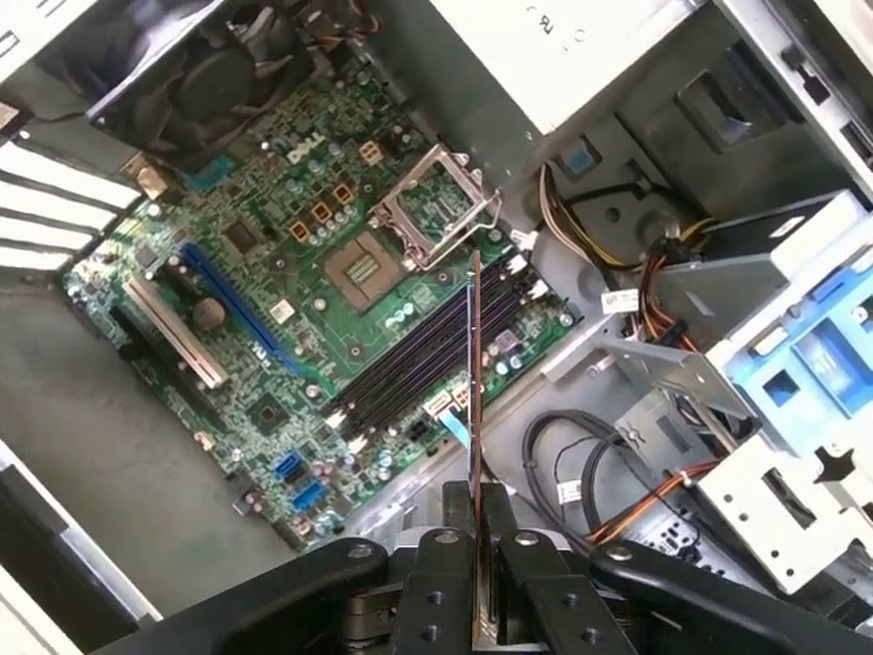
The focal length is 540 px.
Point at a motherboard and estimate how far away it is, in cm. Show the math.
Pixel: (283, 299)
Edges: (180, 418), (481, 181)
Apparent size = sqrt((481 - 180)**2 + (418 - 181)**2) = 383 px
Real size ~ 24.9 cm
Distance = focal length * real size / apparent size = 540 * 24.9 / 383 = 35.1 cm
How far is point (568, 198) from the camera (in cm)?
36.0
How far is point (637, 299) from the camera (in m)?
0.324
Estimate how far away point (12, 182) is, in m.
0.257
